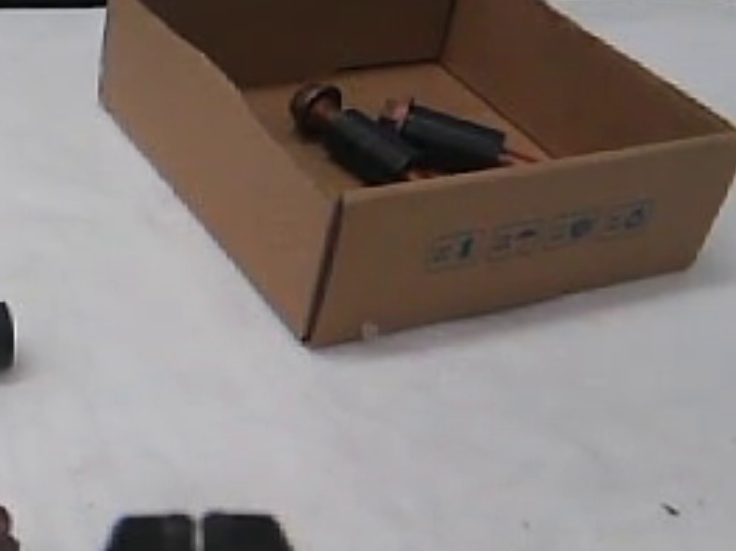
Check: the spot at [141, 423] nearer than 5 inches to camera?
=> Nope
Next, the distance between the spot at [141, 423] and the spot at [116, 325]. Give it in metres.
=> Approximately 0.040 metres.
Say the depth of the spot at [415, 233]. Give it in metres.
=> About 0.380 metres from the camera.
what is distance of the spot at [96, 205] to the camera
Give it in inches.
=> Maybe 16.5 inches.
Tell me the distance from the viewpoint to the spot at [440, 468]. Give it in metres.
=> 0.356 metres.
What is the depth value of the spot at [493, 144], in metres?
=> Looks like 0.471 metres.
